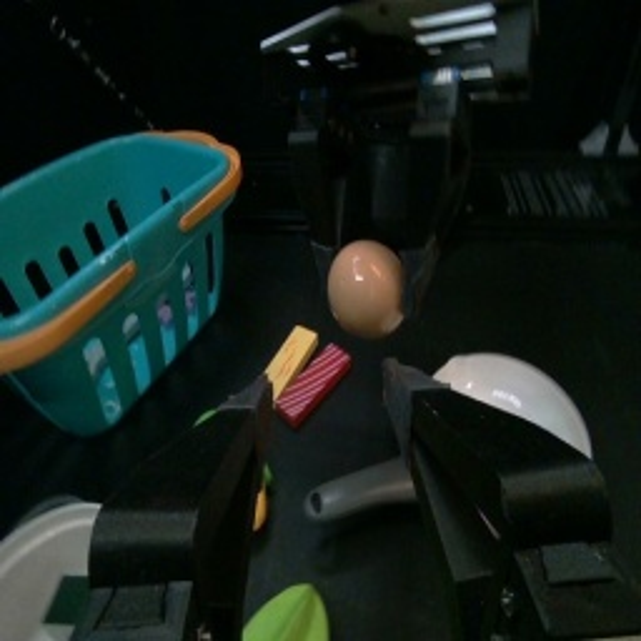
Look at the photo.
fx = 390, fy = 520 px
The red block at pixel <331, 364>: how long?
About 3.1 inches
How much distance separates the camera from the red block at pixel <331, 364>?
About 14.7 inches
